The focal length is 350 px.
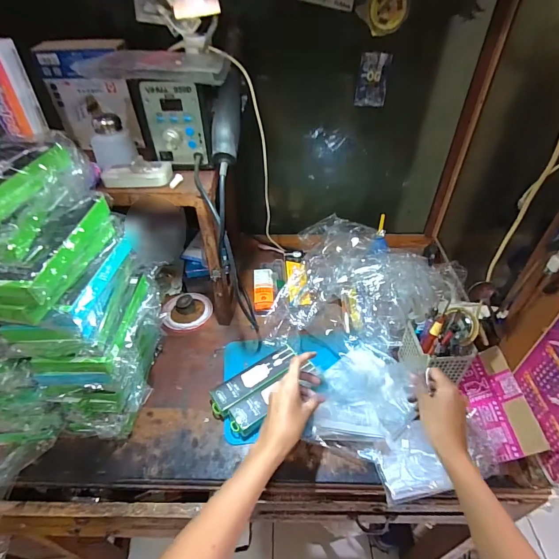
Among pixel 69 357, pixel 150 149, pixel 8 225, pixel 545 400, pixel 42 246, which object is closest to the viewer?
pixel 8 225

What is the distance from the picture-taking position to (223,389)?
0.57 meters

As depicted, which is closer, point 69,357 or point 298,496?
point 69,357

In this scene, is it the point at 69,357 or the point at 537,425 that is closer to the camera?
the point at 69,357

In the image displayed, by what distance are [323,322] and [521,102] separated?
0.56 metres

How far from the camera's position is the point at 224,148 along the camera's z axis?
18.21 inches

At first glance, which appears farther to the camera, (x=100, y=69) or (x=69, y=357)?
(x=100, y=69)

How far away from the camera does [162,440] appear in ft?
1.77

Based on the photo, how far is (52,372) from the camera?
42.3 centimetres

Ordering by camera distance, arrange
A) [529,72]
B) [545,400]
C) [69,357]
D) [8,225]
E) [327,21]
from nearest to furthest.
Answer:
[8,225] → [69,357] → [545,400] → [529,72] → [327,21]

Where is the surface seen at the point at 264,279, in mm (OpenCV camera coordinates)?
(-32, 0, 749)

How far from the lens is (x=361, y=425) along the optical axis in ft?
1.76

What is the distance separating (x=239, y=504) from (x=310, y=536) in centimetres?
89.9

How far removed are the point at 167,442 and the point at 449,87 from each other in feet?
2.60

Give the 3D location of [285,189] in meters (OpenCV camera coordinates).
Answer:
(0.017, -0.236, 0.921)

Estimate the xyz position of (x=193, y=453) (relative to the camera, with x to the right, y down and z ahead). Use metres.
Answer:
(-0.129, 0.261, 0.526)

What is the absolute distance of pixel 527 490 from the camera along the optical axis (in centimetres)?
48.5

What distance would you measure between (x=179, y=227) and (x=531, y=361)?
26.72 inches

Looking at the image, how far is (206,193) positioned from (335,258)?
0.32 meters

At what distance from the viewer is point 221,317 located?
27.10 inches

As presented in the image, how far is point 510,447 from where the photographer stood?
49.2 cm

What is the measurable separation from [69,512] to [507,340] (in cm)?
69.5

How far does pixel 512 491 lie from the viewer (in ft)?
1.62
